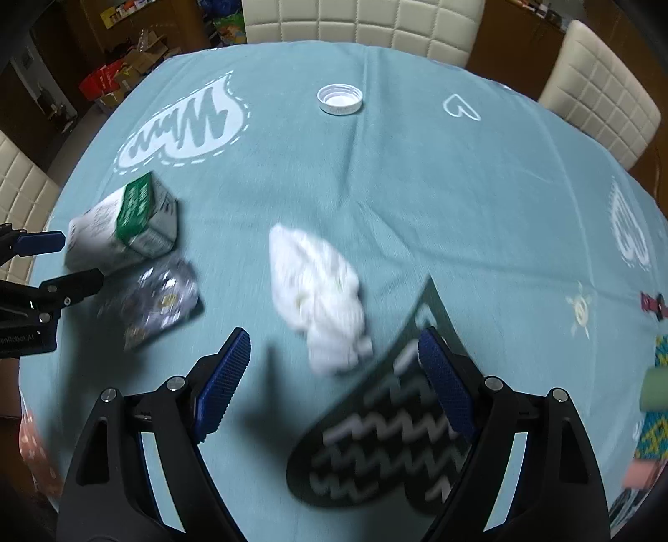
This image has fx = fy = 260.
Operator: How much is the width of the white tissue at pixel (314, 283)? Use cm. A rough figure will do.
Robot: ~4 centimetres.
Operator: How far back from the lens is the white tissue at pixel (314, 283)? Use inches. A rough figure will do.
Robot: ~5 inches.
